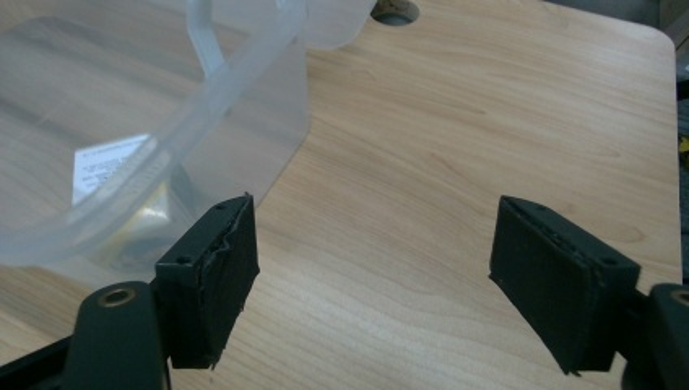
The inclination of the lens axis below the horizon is 59°.
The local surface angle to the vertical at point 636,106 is 90°.
